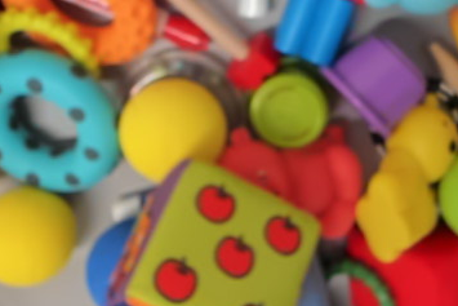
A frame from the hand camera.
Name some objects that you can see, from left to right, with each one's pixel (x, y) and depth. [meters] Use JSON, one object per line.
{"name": "yellow ball", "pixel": [170, 122], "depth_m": 0.361}
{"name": "purple plastic cup", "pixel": [374, 75], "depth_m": 0.362}

